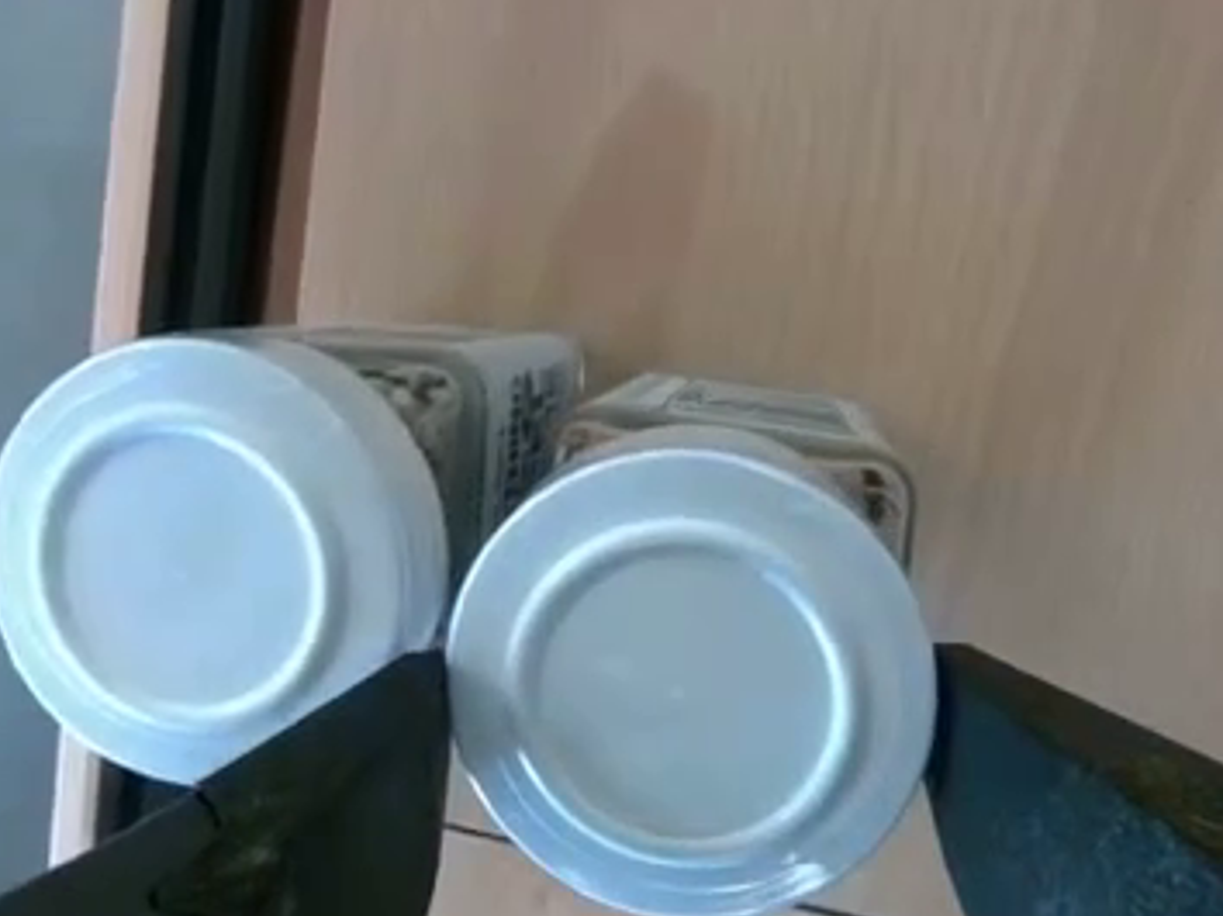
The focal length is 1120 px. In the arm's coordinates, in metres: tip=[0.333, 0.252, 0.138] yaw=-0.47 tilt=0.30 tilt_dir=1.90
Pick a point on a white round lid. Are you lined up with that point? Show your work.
White round lid: pixel (692, 651)
Where the gripper would land: (684, 695)
Gap right in the picture ~ 0.001 m
Gap up in the picture ~ 0.006 m
Picture right, in the arm's axes = (cos(yaw), sin(yaw)) = (cos(-0.47), sin(-0.47)) = (0.892, -0.453)
Picture up, in the arm's axes = (-sin(yaw), cos(yaw)) = (0.453, 0.892)
Move = gap right * picture right + gap up * picture up = 0.001 * (0.892, -0.453) + 0.006 * (0.453, 0.892) = (0.004, 0.005) m
Goal = tip + move = (0.333, 0.252) + (0.004, 0.005) = (0.337, 0.257) m
Length of the move = sqrt(0.004**2 + 0.005**2) = 0.006 m
Lined up (within 0.02 m)? 0.006 < 0.02, so yes
